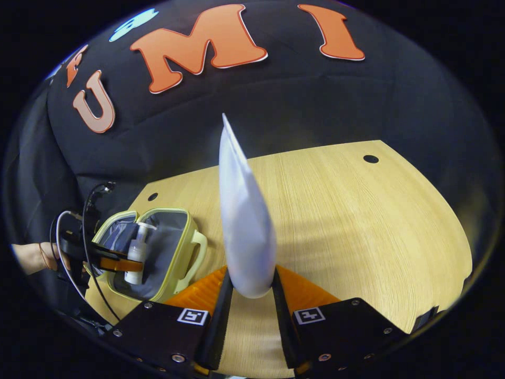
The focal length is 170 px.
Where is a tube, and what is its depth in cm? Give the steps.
Position in the image: (244, 221)
Endpoints: (220, 209), (266, 203)
Apparent size = √((266 - 220)² + (209 - 203)²) = 46 px
Physical size ≈ 3.0 cm
Distance = focal length · physical size / apparent size = 170 · 3.0 / 46 = 11.1 cm
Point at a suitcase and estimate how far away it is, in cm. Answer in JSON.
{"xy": [174, 263], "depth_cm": 28.2}
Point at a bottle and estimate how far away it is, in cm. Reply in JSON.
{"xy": [136, 252], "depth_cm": 32.7}
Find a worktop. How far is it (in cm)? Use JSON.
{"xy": [357, 232], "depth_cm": 29.8}
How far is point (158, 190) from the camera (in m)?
0.64
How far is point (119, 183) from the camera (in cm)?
68.5
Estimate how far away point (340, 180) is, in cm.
42.7
